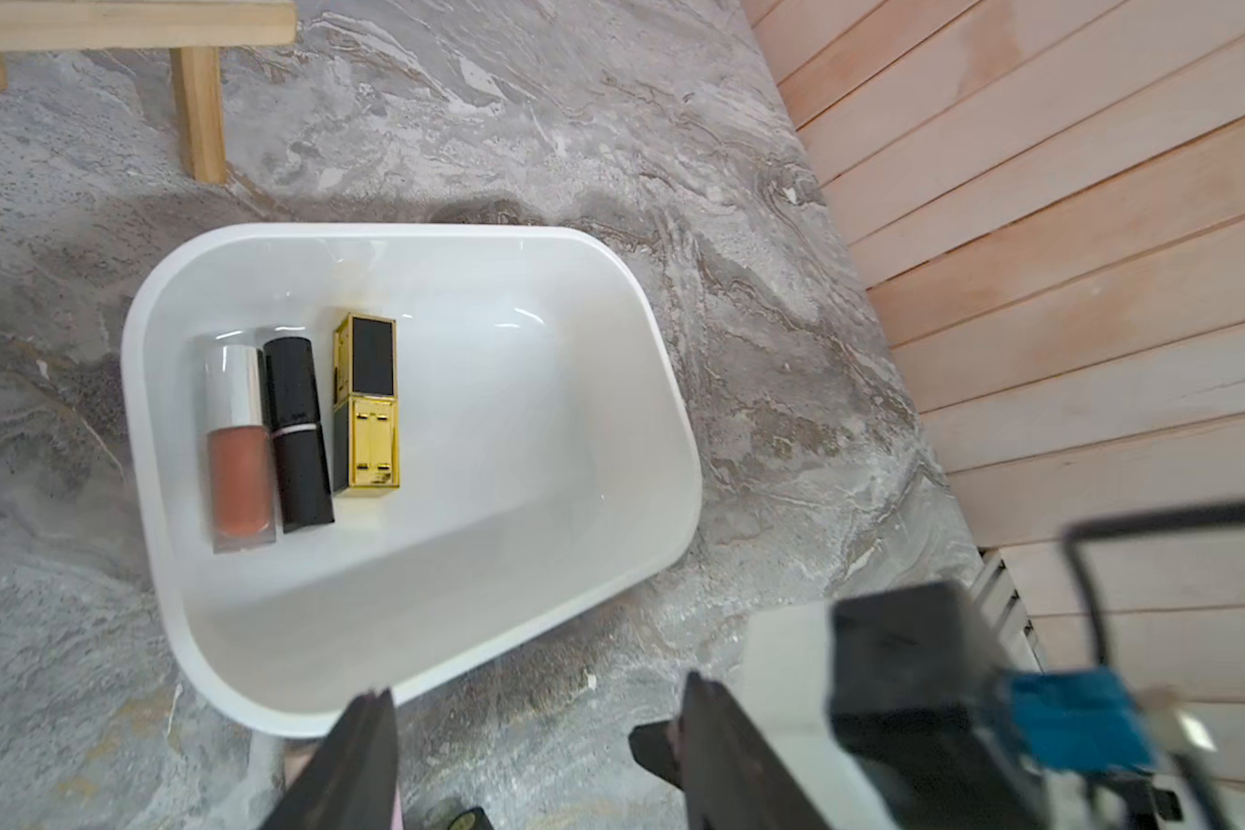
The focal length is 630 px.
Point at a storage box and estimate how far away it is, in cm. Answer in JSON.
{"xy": [512, 481], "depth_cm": 32.5}
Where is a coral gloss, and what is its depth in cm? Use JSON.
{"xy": [239, 453], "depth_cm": 23.7}
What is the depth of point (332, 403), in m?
0.284
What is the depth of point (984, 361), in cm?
60.2
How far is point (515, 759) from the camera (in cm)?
28.2
